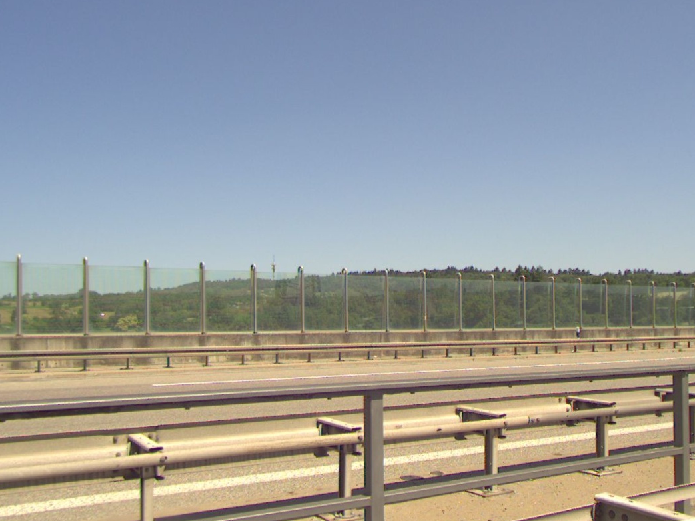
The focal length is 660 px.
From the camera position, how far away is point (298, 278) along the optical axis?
25.8m

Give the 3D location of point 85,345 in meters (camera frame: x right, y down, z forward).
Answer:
(-8.21, 2.56, 20.48)

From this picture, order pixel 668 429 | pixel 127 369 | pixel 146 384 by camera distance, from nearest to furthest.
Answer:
pixel 668 429 < pixel 146 384 < pixel 127 369

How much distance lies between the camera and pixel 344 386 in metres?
14.3

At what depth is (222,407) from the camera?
1080 centimetres

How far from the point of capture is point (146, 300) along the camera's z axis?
2278cm

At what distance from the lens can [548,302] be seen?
32795 millimetres

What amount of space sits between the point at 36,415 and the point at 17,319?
12.3 metres

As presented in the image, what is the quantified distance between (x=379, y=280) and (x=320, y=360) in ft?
17.9

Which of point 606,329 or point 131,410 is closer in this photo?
point 131,410

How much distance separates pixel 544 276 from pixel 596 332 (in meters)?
3.72

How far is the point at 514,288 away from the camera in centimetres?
3208

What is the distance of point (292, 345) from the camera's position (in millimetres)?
24043

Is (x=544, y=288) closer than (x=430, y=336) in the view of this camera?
No

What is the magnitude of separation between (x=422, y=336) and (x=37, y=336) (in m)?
14.4

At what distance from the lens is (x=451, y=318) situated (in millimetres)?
30047

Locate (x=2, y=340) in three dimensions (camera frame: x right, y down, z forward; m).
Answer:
(-10.75, 2.40, 20.35)

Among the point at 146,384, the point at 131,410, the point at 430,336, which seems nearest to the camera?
the point at 131,410

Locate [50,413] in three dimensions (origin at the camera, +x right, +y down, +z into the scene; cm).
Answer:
(-468, 232, 1025)

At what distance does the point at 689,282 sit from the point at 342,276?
78.3ft

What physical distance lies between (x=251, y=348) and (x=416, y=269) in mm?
9021

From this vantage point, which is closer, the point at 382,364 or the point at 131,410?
the point at 131,410

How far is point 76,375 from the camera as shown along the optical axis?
707 inches
